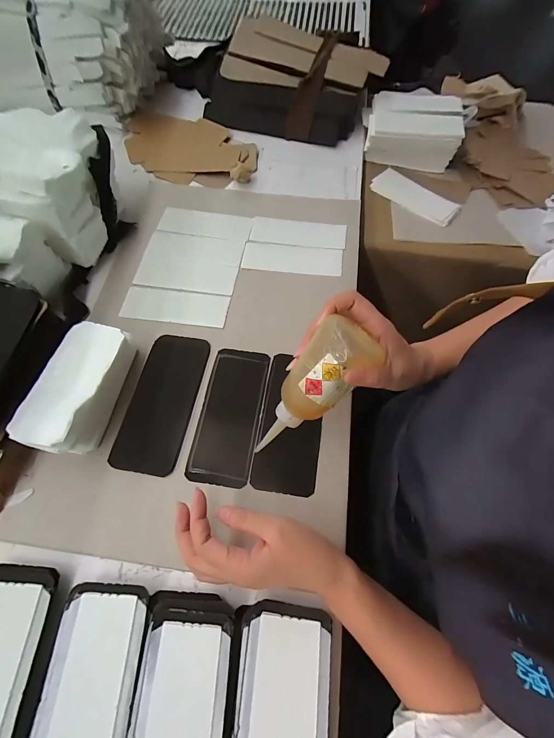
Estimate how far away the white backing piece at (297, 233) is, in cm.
50.3
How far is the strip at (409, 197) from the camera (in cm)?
55.2
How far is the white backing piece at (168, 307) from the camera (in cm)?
44.8
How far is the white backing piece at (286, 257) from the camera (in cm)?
48.5
